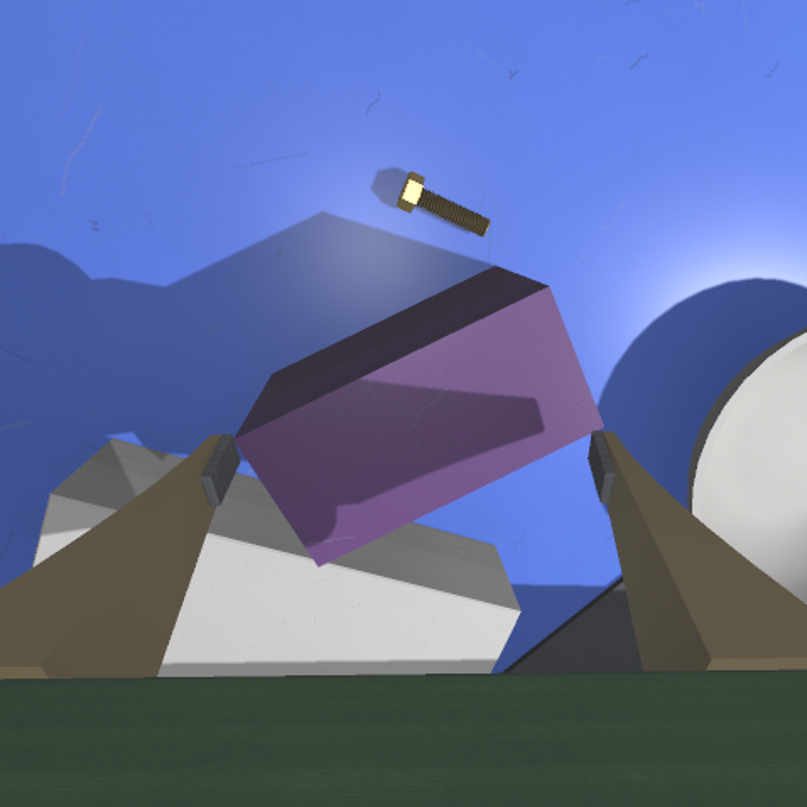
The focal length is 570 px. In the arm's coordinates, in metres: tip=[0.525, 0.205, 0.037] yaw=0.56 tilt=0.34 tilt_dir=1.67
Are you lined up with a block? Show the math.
Block: pixel (417, 411)
Spot straight below the gripper: (411, 435)
Gap right in the image ≈ 0.001 m
Gap up in the image ≈ 0.006 m
Image right, in the arm's axes = (cos(yaw), sin(yaw)) = (cos(0.56), sin(0.56)) = (0.847, 0.531)
Image up, in the arm's axes = (-sin(yaw), cos(yaw)) = (-0.531, 0.847)
Move = gap right × image right + gap up × image up = 0.001 × (0.847, 0.531) + 0.006 × (-0.531, 0.847) = (-0.002, 0.006) m
Goal = tip + move = (0.525, 0.205) + (-0.002, 0.006) = (0.523, 0.211) m
Length of the move = √((-0.002)² + 0.006²) = 0.006 m
Lined up (within 0.02 m)? 0.006 < 0.02, so yes
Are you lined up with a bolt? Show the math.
Bolt: pixel (439, 206)
Spot straight below the gripper: (411, 435)
Gap right in the image ≈ 0.014 m
Gap up in the image ≈ 0.050 m
Image right, in the arm's axes = (cos(yaw), sin(yaw)) = (cos(0.56), sin(0.56)) = (0.847, 0.531)
Image up, in the arm's axes = (-sin(yaw), cos(yaw)) = (-0.531, 0.847)
Move = gap right × image right + gap up × image up = 0.014 × (0.847, 0.531) + 0.050 × (-0.531, 0.847) = (-0.015, 0.050) m
Goal = tip + move = (0.525, 0.205) + (-0.015, 0.050) = (0.510, 0.255) m
Length of the move = √((-0.015)² + 0.050²) = 0.052 m
Lined up (within 0.02 m)? 0.052 ≥ 0.02, so no
